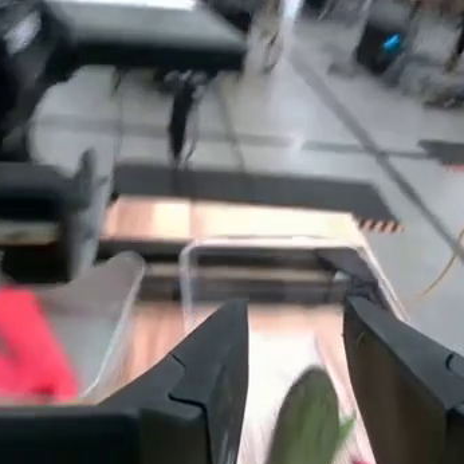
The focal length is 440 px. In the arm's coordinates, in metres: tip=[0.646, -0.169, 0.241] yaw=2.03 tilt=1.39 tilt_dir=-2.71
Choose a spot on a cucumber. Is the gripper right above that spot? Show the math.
Cucumber: pixel (306, 419)
Where the gripper would land: below the image
Offset right in the image ≈ 0.057 m
Offset up in the image ≈ 0.115 m
Image right, in the arm's axes = (cos(yaw), sin(yaw)) = (cos(2.03), sin(2.03)) = (-0.443, 0.896)
Image up, in the arm's axes = (-sin(yaw), cos(yaw)) = (-0.896, -0.443)
Move = offset right × image right + offset up × image up = 0.057 × (-0.443, 0.896) + 0.115 × (-0.896, -0.443) = (-0.128, 0.000) m
Goal = tip + move = (0.646, -0.169) + (-0.128, 0.000) = (0.518, -0.169) m
Length of the move = √((-0.128)² + 0.000²) = 0.128 m
Lined up (within 0.02 m)? 0.128 ≥ 0.02, so no
